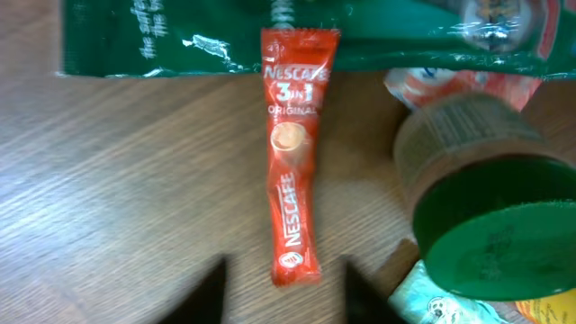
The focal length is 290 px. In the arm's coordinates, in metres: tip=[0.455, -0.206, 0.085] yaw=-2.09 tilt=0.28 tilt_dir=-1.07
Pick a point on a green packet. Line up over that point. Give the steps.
Green packet: pixel (142, 39)
Spot straight below the gripper: (264, 189)
Error right in the image ≈ -0.062 m
Error up in the image ≈ 0.084 m
Image right, in the arm's axes = (cos(yaw), sin(yaw)) = (cos(-2.09), sin(-2.09)) = (-0.496, -0.868)
Image up, in the arm's axes = (-sin(yaw), cos(yaw)) = (0.868, -0.496)
Move = error right · image right + error up · image up = -0.062 · (-0.496, -0.868) + 0.084 · (0.868, -0.496) = (0.104, 0.012) m
Target = tip + move = (0.455, -0.206) + (0.104, 0.012) = (0.559, -0.194) m
Distance to move = √(0.104² + 0.012²) = 0.105 m
Lined up before the move (within 0.02 m)? 0.105 ≥ 0.02, so no
